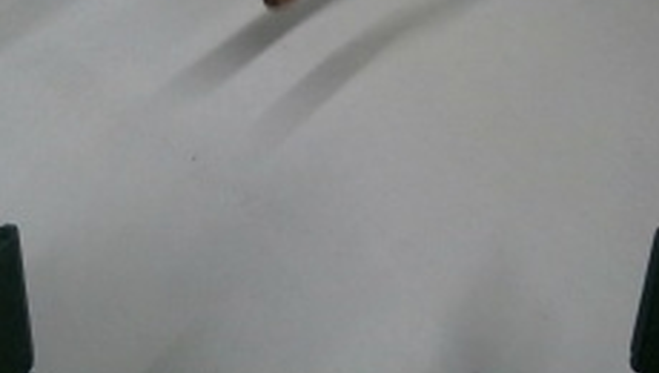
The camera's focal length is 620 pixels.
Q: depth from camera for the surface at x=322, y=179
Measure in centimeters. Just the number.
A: 15.8
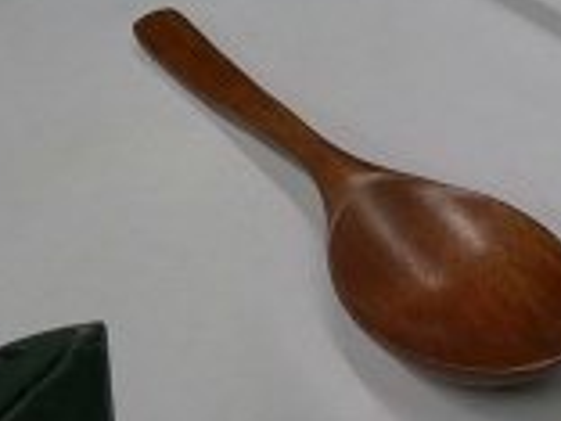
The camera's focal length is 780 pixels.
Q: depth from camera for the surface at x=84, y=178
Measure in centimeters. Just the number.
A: 22.2
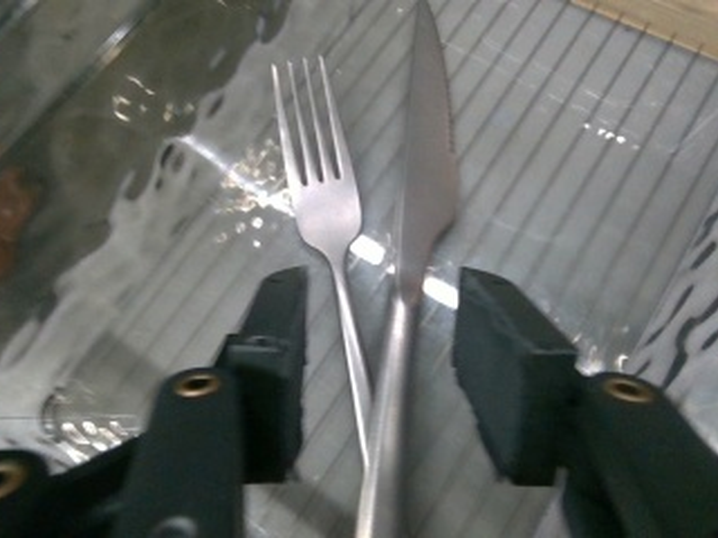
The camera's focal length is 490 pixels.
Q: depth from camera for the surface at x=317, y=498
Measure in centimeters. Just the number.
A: 14.6
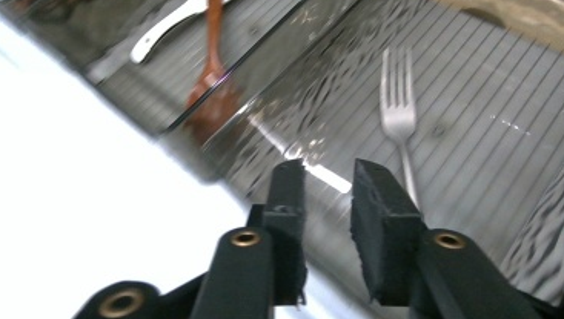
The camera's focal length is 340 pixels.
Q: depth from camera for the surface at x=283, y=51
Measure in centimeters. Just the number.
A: 20.5
